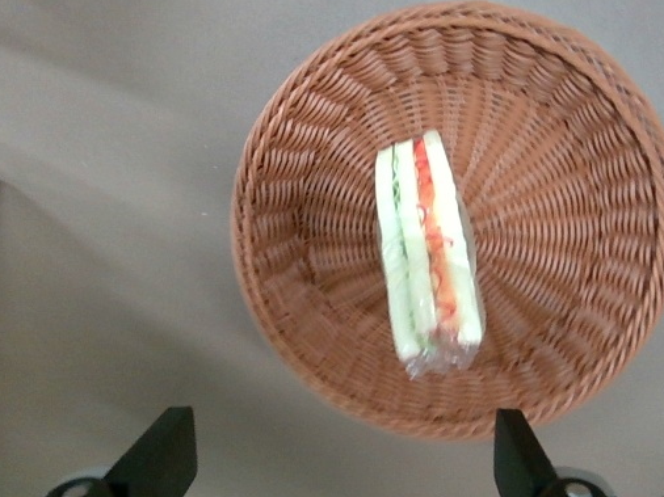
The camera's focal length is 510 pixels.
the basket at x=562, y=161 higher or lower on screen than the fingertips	Higher
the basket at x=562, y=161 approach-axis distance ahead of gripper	20.3 centimetres
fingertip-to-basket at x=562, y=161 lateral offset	Right 13.4 centimetres
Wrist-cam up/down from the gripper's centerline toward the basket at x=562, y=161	Up
